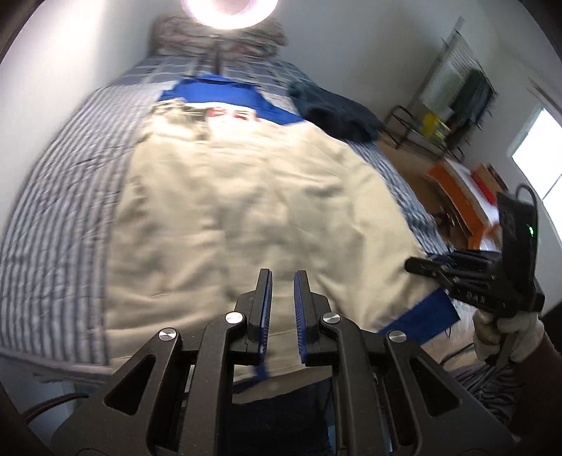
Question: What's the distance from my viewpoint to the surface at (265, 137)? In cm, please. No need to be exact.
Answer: 44 cm from the camera.

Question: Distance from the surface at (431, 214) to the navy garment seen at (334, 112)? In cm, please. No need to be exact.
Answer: Best guess: 119 cm.

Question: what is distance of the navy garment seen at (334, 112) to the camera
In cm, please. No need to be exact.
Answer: 54 cm, roughly.

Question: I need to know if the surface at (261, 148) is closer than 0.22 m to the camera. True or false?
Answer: False.

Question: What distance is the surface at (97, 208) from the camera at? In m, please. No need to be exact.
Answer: Close to 0.21 m.

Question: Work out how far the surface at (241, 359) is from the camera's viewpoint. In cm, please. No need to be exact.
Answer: That's 6 cm.

